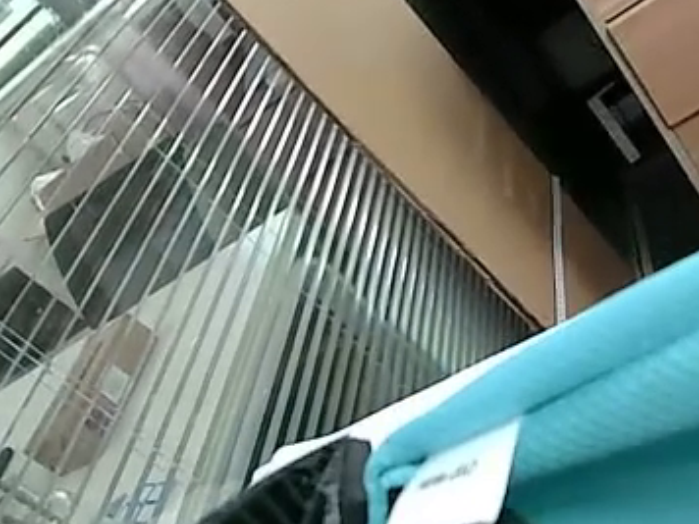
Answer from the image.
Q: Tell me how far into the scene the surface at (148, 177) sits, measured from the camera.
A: around 109.8 cm
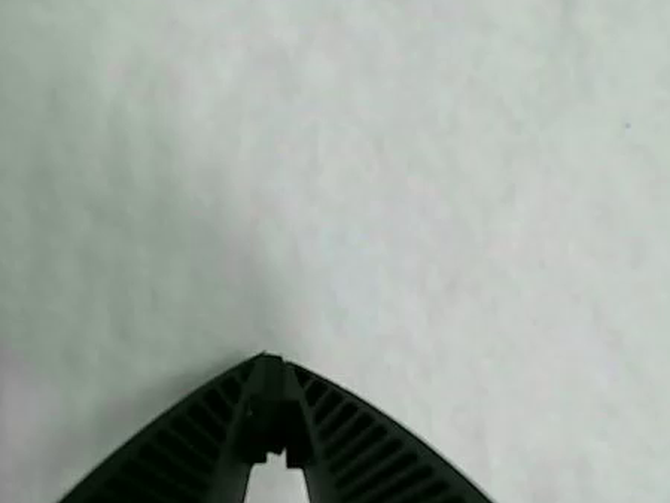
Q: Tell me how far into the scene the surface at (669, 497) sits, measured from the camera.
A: around 15.6 cm
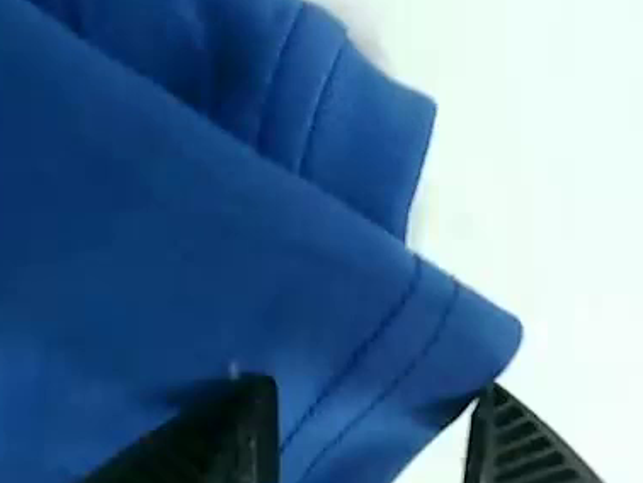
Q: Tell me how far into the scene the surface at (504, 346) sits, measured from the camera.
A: around 12.7 cm
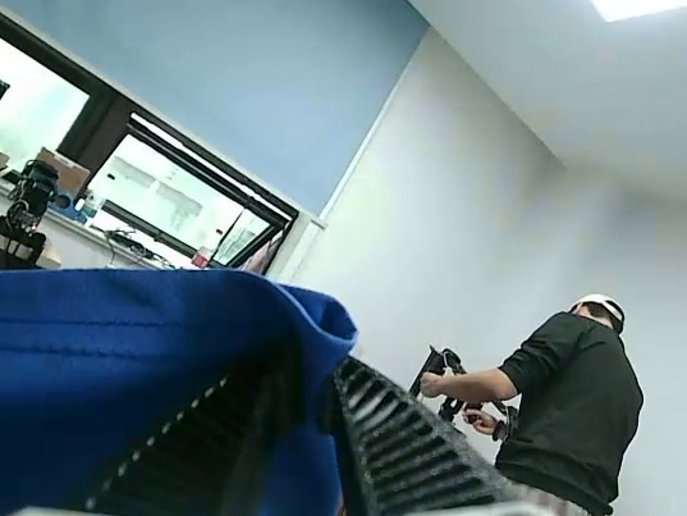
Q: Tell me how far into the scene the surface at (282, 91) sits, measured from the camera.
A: around 268.4 cm
